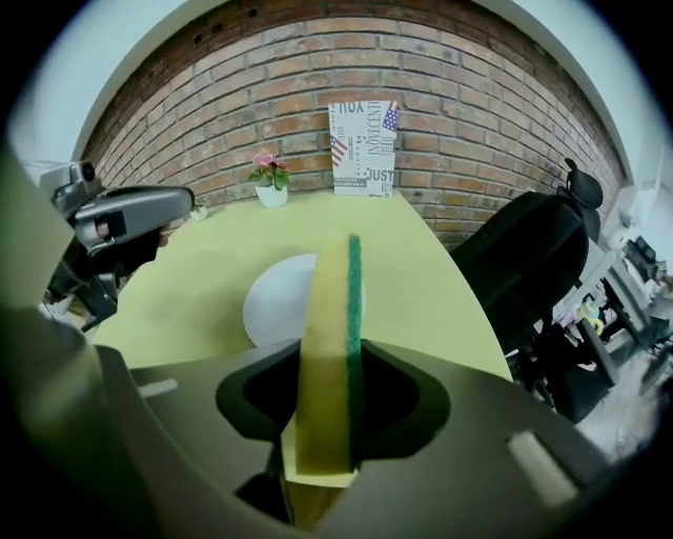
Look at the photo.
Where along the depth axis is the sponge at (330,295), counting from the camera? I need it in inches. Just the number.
4.0
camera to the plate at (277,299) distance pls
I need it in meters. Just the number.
0.197
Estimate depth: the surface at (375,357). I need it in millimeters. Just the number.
72
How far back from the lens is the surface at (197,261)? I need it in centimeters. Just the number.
28.7
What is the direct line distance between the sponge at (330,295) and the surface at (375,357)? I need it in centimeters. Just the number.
4.6
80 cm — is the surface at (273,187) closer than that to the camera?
yes
